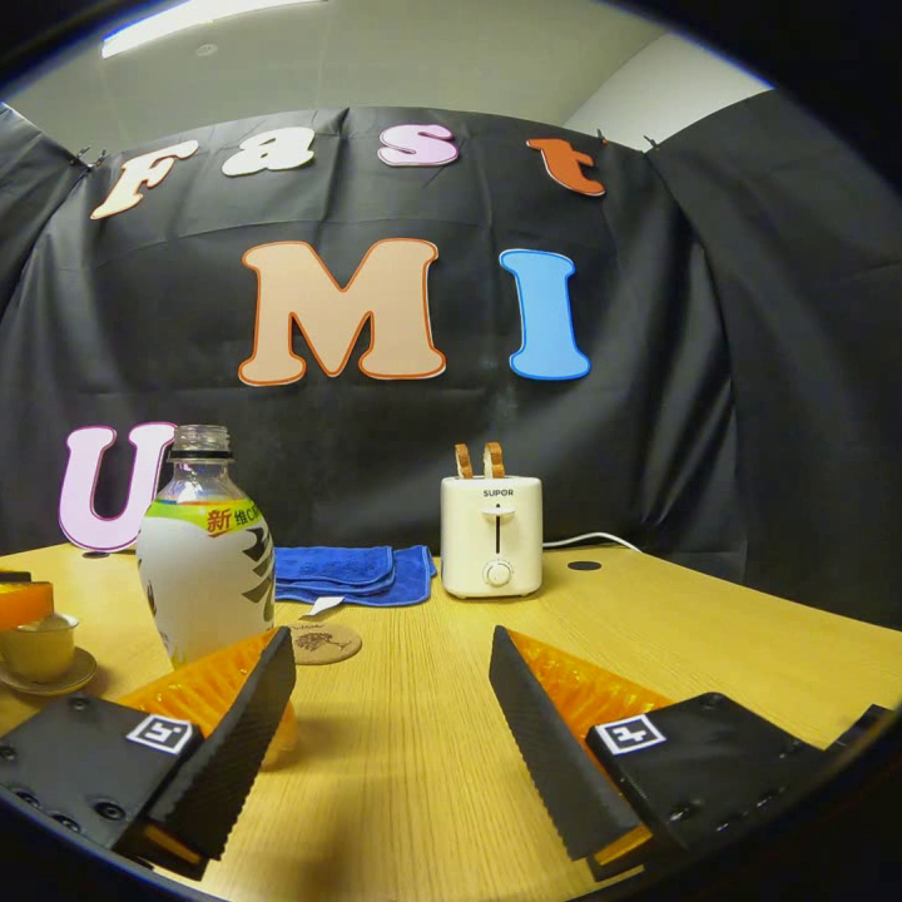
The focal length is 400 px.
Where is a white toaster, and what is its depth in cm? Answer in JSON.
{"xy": [490, 553], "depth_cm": 43.9}
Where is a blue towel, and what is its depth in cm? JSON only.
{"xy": [412, 561], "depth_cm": 59.1}
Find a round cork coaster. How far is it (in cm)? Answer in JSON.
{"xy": [323, 640], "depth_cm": 33.9}
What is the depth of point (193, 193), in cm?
63.9
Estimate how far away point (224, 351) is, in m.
0.669
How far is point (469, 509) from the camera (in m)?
0.447
